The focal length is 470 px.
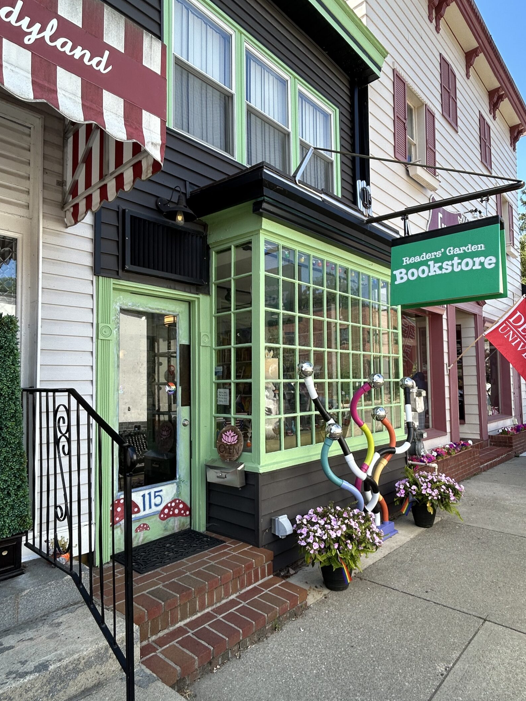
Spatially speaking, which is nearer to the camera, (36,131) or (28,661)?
(28,661)

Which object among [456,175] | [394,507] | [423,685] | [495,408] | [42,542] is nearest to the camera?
[423,685]

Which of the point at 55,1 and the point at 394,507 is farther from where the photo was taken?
the point at 394,507

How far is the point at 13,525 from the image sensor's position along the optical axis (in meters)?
2.81

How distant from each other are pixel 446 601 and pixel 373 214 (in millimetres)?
5121

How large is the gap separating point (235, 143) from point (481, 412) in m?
7.55

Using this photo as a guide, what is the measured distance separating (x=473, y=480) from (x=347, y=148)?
5.64 m

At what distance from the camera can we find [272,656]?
113 inches

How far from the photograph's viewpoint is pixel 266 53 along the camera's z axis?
5.39 m

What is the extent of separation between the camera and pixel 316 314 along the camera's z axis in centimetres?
474

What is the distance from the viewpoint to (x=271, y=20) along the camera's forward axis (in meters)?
5.52

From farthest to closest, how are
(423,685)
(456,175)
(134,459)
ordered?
(456,175) > (423,685) > (134,459)

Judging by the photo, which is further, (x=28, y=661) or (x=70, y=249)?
(x=70, y=249)

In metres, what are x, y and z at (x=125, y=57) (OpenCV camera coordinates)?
(-0.73, -1.55, 2.51)

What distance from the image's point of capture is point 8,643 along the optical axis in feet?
7.51

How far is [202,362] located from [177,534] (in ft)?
5.04

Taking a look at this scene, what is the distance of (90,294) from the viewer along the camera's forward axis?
11.9ft

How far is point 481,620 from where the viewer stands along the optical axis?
325 centimetres

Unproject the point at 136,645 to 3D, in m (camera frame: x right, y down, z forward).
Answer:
(-0.72, 1.68, 2.69)

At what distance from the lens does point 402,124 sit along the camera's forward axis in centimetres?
777

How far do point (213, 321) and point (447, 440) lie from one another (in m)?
5.71

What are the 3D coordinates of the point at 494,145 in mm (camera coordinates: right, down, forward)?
(5903, -5232, 11834)

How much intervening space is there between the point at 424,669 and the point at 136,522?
2354mm
